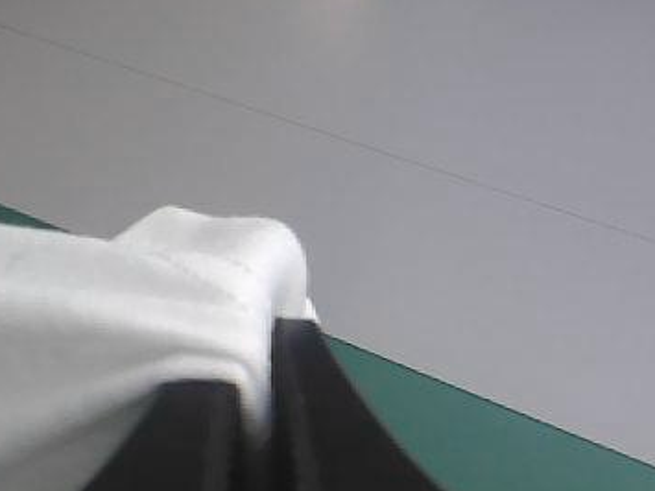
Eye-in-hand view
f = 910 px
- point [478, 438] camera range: 82 cm.
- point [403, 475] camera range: 9 cm.
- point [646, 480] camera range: 82 cm.
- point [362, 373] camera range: 85 cm.
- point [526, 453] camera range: 82 cm.
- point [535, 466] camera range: 81 cm.
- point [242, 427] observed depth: 10 cm.
